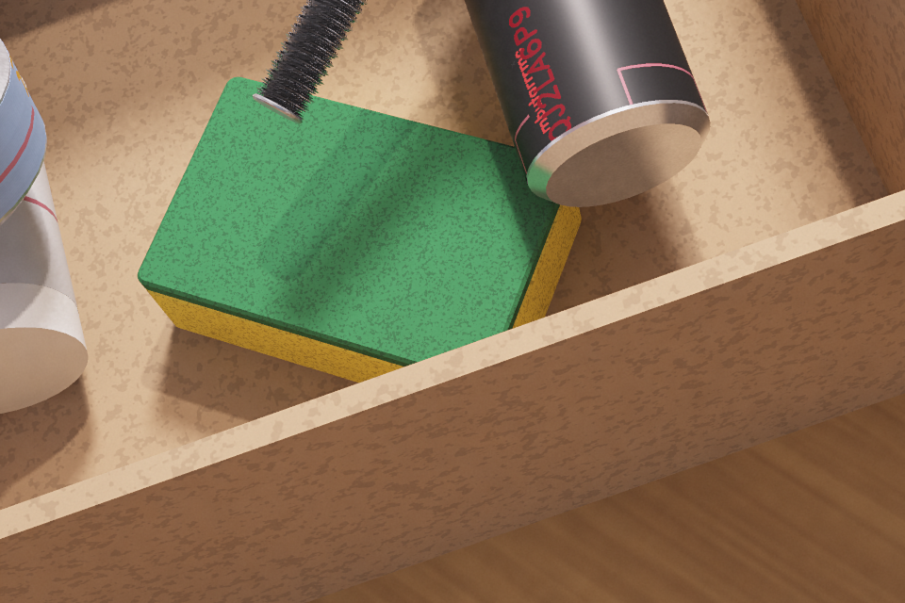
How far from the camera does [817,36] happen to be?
0.547 m

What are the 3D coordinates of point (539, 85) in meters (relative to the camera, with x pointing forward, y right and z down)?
(0.470, 0.023, -0.058)

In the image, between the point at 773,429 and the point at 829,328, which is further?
the point at 773,429

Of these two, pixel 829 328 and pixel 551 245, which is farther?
pixel 551 245

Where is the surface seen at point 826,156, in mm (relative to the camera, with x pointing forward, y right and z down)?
(537, 115, -44)

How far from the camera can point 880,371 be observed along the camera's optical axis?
1.586 ft

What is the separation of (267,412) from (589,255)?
110 mm

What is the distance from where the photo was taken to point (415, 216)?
1.678 ft

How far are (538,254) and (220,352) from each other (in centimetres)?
11.0

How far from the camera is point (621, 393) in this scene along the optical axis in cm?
44.0

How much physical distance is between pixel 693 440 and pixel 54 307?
0.626 ft

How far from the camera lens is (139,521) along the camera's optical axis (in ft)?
1.379

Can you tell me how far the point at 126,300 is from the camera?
559 millimetres

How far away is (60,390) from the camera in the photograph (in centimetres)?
54.6

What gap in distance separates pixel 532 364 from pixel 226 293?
5.35 inches

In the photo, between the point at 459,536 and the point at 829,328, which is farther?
the point at 459,536

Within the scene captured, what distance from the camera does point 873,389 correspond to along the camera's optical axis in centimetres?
49.5

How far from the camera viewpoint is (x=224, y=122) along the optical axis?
53.6cm

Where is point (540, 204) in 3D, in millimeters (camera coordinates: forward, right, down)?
(506, 25, -28)

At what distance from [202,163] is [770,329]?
0.624ft

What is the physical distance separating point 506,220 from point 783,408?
0.312 feet
